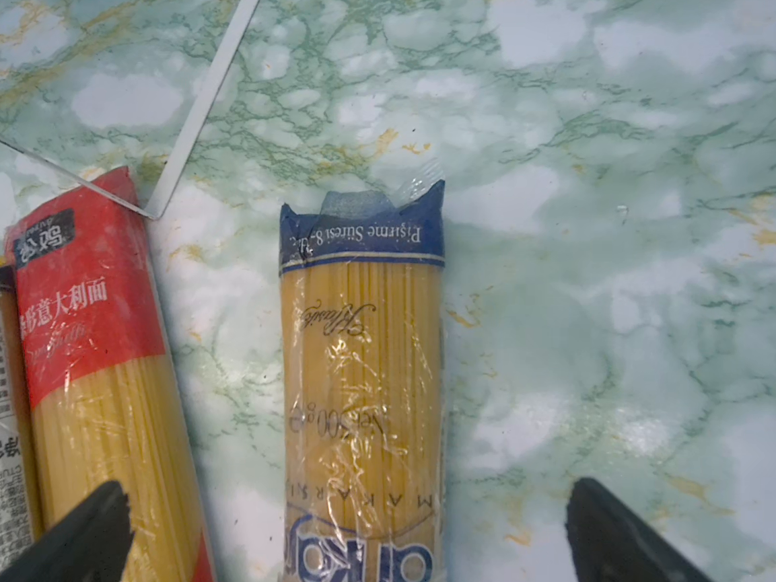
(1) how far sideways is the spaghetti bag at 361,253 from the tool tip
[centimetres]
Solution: 0.9 right
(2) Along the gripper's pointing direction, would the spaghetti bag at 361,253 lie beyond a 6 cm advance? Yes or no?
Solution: yes
